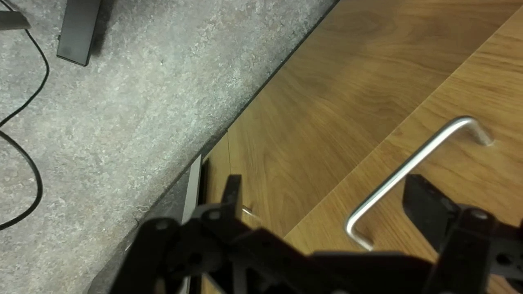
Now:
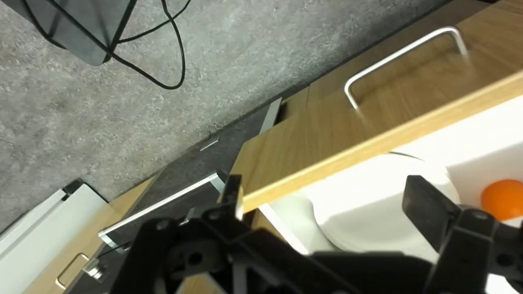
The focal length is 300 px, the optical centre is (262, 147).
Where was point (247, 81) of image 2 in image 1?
[158, 147]
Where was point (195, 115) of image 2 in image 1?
[111, 206]
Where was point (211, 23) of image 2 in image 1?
[92, 98]
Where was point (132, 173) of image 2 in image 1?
out of view
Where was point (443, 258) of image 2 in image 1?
on the gripper
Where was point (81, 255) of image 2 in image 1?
out of view
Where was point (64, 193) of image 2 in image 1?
out of view
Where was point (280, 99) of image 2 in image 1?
[200, 157]
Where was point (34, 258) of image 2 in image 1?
out of view
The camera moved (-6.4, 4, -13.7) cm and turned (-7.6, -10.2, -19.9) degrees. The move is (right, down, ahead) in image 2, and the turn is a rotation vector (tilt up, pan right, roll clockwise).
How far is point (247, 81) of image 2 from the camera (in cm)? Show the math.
In image 1: (158, 147)
Lens distortion: small
With the camera's turn undone = (158, 147) rotated by (7.6, 10.2, 19.9) degrees = (226, 83)
Shift in x = 226 - 247 = -21 px
Pixels from centre = 226 - 262 = -36 px
Depth = (focal length * move right - pixels from centre * move ahead) / shift = (300 * (-6.4) - (-36) * (-13.7)) / (-21) = (-1920 - 493.2) / (-21) = -2413.2 / (-21) = 114.9 cm
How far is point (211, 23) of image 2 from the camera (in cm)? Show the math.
In image 1: (92, 98)
Lens distortion: small
With the camera's turn undone = (92, 98) rotated by (7.6, 10.2, 19.9) degrees = (182, 17)
Shift in x = 182 - 211 = -29 px
Pixels from centre = 182 - 262 = -80 px
Depth = (focal length * move right - pixels from centre * move ahead) / shift = (300 * (-6.4) - (-80) * (-13.7)) / (-29) = (-1920 - 1096) / (-29) = -3016 / (-29) = 104.0 cm
